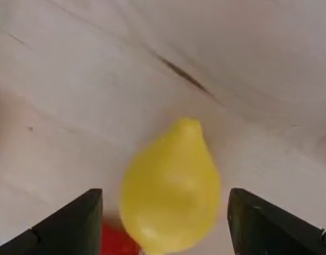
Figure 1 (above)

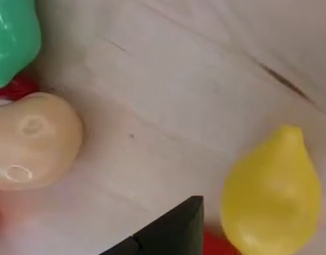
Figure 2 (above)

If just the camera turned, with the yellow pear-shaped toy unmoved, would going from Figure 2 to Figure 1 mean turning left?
no
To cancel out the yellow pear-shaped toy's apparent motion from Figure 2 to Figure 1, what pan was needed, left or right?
left
